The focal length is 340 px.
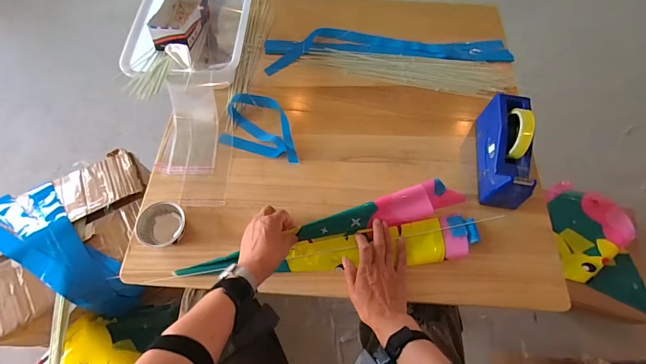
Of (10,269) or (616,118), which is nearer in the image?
(10,269)

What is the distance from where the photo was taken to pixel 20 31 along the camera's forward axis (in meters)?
1.67

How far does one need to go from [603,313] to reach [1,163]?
84.61 inches

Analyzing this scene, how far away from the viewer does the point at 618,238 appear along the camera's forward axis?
1131 mm

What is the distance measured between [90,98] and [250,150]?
1126 mm

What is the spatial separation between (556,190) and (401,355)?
41.29 inches

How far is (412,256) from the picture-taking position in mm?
619

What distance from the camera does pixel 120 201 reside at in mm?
851

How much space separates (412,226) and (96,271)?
711mm

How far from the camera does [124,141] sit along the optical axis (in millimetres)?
1348

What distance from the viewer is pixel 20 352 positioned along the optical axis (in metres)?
1.04

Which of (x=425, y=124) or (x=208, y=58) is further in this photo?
(x=208, y=58)

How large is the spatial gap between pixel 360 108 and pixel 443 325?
18.29 inches

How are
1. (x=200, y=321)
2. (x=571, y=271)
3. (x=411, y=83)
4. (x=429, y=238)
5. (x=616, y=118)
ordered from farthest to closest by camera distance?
(x=616, y=118)
(x=571, y=271)
(x=411, y=83)
(x=429, y=238)
(x=200, y=321)

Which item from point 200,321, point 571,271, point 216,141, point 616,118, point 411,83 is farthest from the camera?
point 616,118

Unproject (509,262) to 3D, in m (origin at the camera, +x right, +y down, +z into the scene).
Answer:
(0.339, 0.147, 0.623)

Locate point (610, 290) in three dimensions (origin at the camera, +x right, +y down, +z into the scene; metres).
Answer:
(0.958, 0.363, 1.142)

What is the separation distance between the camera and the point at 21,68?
151.5 cm

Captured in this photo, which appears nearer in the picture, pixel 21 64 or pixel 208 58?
pixel 208 58

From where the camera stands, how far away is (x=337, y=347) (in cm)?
104.5

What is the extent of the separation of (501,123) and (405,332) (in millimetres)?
422

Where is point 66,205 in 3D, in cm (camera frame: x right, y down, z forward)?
(-63.9, 5.8, 85.1)

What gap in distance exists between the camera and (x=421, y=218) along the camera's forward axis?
639 millimetres
